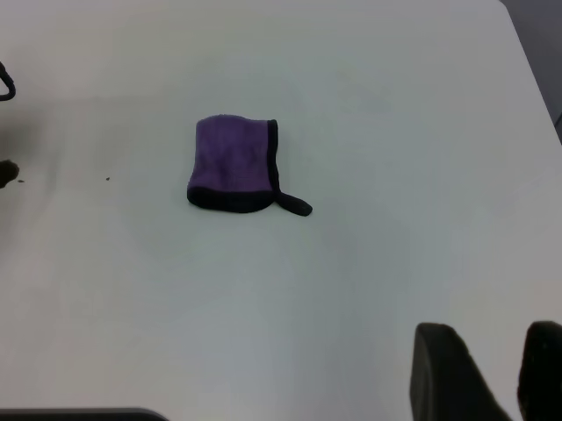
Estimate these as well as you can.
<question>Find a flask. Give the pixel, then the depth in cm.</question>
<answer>There isn't a flask in this view.</answer>
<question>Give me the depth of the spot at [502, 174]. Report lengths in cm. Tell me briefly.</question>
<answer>I'd estimate 59.2 cm.</answer>
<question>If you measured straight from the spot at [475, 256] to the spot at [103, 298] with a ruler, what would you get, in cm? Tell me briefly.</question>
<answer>Just about 36.4 cm.</answer>
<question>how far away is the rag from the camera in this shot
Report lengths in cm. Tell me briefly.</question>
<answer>The depth is 57.8 cm.</answer>
